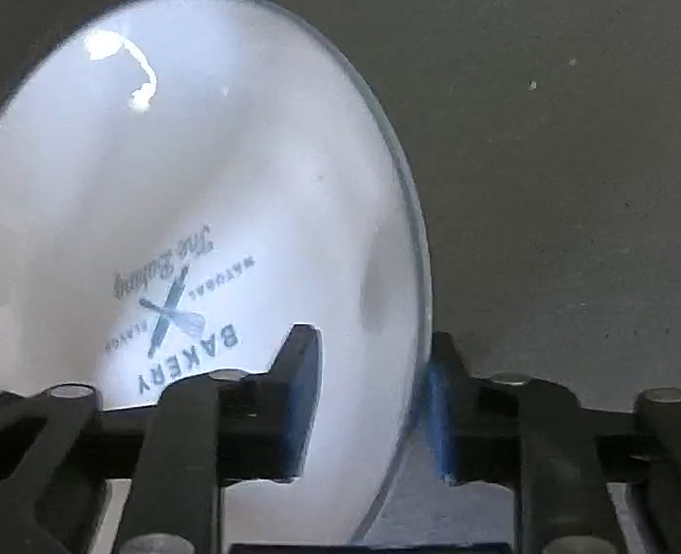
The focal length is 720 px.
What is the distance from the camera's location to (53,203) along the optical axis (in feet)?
0.674

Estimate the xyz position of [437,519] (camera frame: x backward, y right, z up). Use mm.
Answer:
(-171, 23, -61)

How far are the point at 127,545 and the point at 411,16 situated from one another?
167 mm

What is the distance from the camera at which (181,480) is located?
0.237 feet

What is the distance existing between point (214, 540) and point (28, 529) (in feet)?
0.059

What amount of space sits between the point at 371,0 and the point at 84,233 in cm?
10.9

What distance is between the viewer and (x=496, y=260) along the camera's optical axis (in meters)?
0.172

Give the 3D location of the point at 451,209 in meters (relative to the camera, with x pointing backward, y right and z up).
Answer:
(-0.178, 0.028, 0.017)

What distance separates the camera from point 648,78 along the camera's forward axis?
0.513 ft

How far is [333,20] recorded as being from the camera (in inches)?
7.98

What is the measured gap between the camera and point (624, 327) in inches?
6.12

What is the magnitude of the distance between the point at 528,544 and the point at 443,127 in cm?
13.7

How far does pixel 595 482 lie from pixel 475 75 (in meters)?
0.132

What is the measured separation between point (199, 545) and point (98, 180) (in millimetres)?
160

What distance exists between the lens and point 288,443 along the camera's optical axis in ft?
0.314

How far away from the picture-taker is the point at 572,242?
0.163 meters

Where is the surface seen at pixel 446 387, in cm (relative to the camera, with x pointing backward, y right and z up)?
(-10.8, 1.6, -1.7)

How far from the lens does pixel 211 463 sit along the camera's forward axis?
0.076 m
